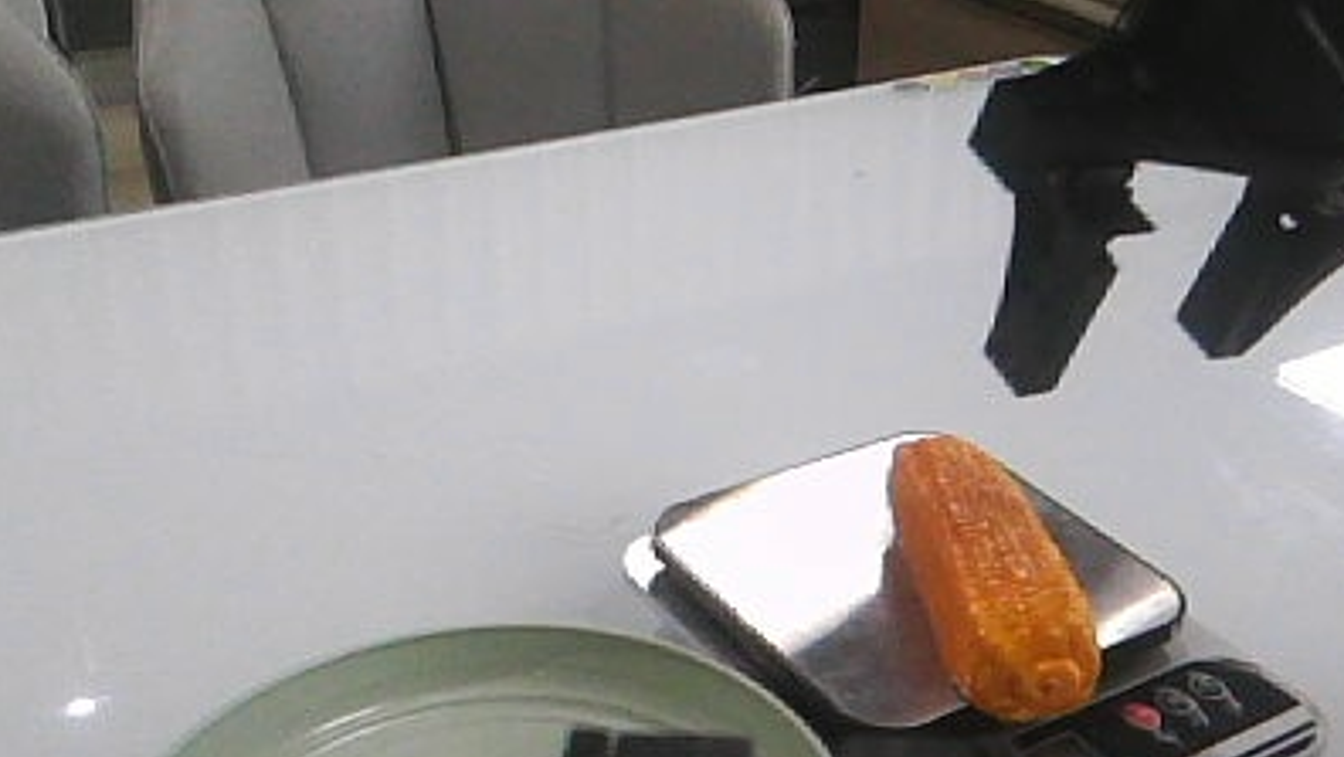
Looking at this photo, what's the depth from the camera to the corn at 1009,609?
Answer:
Roughly 46.3cm from the viewpoint.
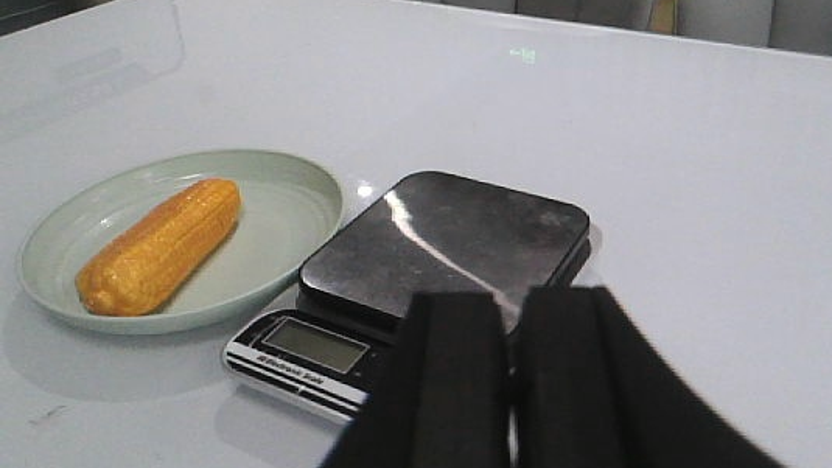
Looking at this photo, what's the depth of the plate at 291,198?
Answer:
Roughly 56.0cm from the viewpoint.
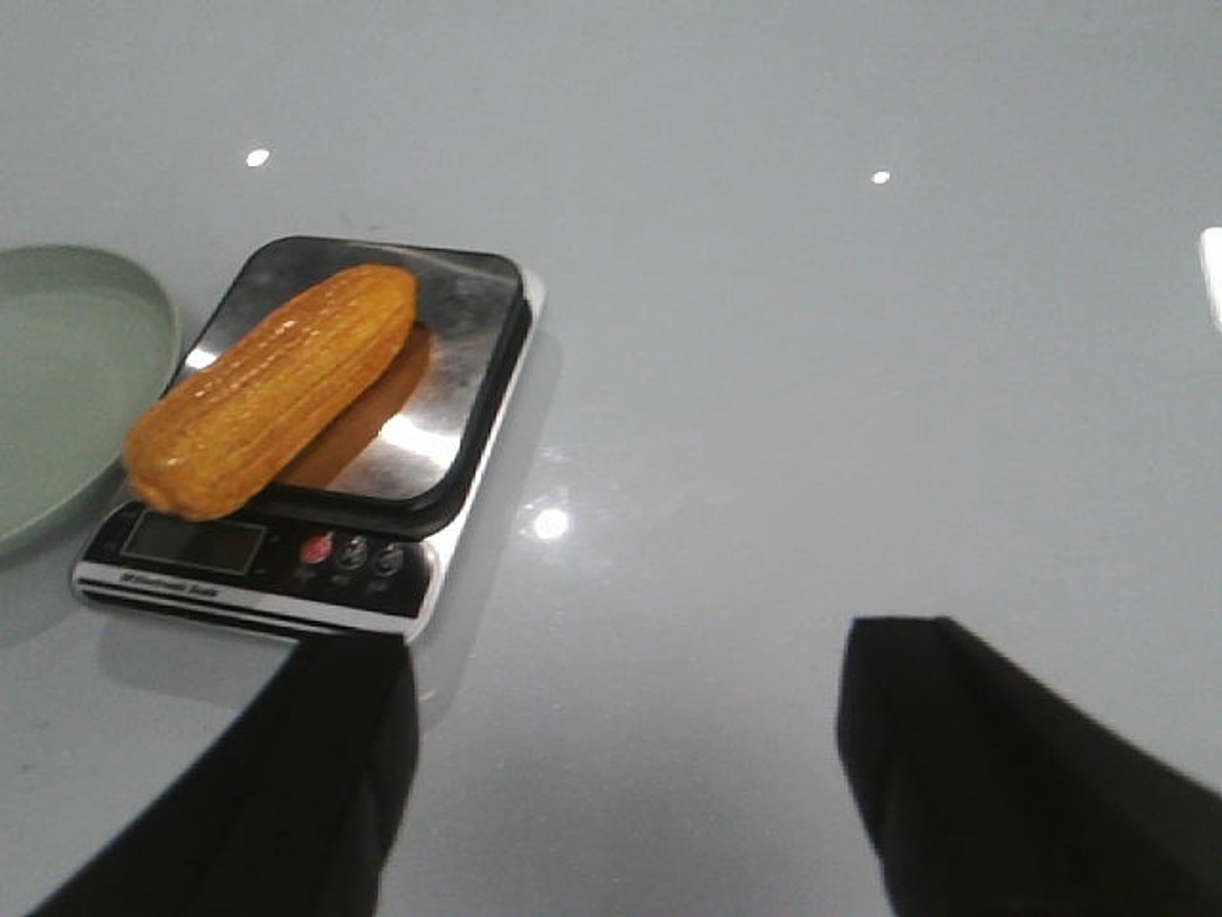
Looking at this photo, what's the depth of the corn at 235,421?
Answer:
Roughly 34.0cm from the viewpoint.
